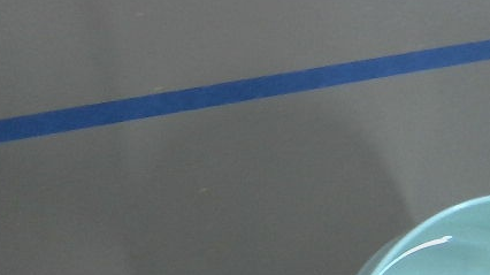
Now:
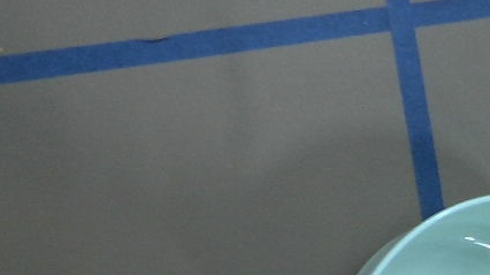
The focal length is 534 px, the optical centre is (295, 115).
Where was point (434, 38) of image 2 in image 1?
out of view
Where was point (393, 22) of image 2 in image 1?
out of view
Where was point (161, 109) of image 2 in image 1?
out of view
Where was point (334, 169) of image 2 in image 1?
out of view
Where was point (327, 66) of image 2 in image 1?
out of view
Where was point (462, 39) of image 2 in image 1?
out of view
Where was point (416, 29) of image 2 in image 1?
out of view
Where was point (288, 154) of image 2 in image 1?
out of view
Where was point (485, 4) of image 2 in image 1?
out of view
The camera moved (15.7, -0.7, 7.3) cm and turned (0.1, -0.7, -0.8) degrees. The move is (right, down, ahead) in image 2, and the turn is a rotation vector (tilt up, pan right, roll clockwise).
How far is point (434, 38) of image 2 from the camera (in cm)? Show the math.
Match in image 1: out of view, so can't triangulate
Estimated depth ≈ 21.3 cm
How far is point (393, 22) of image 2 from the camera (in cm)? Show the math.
Match in image 1: out of view, so can't triangulate
Estimated depth ≈ 21.1 cm
